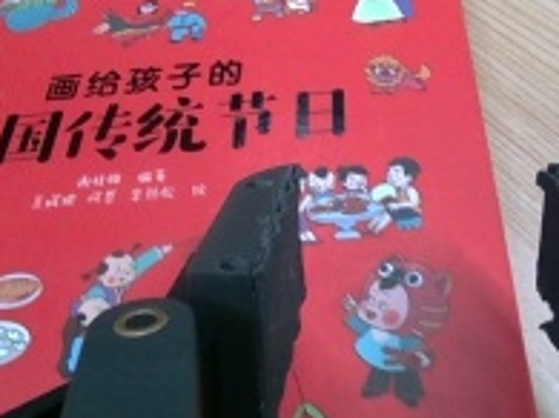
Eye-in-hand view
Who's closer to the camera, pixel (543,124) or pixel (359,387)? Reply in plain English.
Going with pixel (359,387).

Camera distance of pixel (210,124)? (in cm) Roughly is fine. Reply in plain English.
Around 16 cm.

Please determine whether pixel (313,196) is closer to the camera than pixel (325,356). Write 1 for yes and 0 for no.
0

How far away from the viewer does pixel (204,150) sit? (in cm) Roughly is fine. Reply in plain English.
Estimated at 16 cm.

